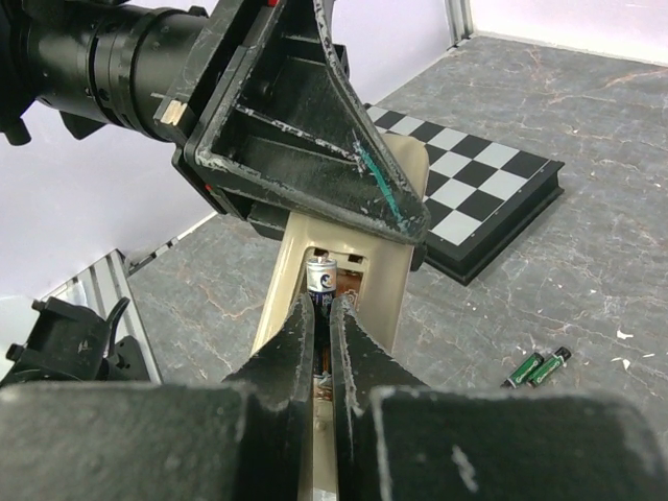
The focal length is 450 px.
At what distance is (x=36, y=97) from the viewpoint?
0.221 m

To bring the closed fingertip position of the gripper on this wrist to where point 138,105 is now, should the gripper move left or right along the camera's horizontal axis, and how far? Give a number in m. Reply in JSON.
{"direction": "left", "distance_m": 0.082}

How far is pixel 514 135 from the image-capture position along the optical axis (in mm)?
567

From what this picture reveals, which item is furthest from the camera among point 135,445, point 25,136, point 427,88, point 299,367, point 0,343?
point 427,88

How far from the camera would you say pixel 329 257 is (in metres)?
0.162

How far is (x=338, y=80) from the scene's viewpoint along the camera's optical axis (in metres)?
0.167

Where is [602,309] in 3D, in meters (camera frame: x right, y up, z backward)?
(0.225, -0.049, -0.378)

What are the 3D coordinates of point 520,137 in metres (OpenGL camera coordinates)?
(0.231, 0.141, -0.561)

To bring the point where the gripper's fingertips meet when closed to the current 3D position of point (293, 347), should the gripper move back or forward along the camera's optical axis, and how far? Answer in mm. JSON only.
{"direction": "back", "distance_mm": 52}

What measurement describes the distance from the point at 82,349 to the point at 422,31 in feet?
2.429

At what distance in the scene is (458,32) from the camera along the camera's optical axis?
0.832 meters

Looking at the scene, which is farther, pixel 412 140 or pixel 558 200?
pixel 558 200

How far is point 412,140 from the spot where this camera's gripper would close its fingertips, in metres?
0.074

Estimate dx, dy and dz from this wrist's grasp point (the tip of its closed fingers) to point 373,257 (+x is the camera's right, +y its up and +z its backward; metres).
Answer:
(0.017, 0.015, -0.009)

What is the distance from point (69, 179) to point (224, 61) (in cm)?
56.4

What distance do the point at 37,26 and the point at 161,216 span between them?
21.40 inches

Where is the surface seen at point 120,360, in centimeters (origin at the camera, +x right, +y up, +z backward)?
(-24.6, -12.7, -51.5)

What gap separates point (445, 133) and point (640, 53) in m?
0.288

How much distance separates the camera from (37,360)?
36.1 cm

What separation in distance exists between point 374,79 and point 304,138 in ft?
2.303

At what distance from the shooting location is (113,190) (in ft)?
2.183

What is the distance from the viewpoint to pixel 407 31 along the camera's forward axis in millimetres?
795

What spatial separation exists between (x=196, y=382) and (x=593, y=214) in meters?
0.440

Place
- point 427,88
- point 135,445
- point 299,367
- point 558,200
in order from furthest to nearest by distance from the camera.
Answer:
point 427,88
point 558,200
point 299,367
point 135,445

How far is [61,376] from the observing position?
0.373 metres

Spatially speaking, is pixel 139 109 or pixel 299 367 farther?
pixel 139 109

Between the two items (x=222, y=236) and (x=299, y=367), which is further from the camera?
(x=222, y=236)
